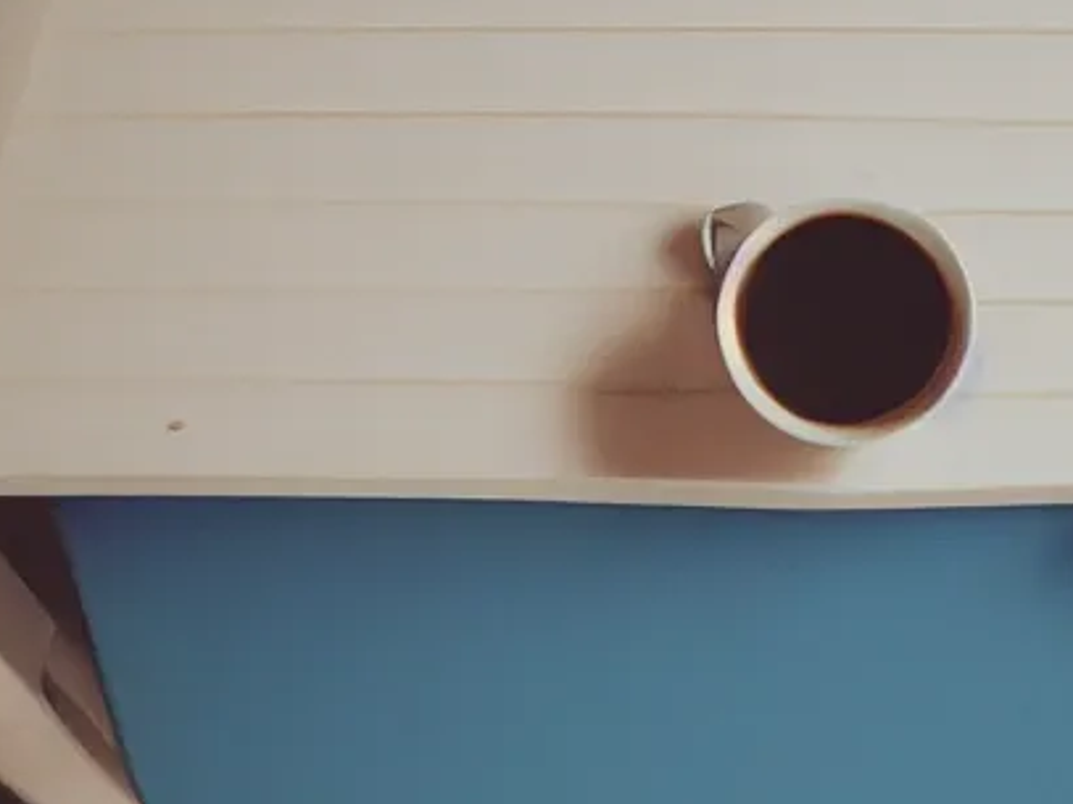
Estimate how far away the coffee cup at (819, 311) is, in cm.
57.4
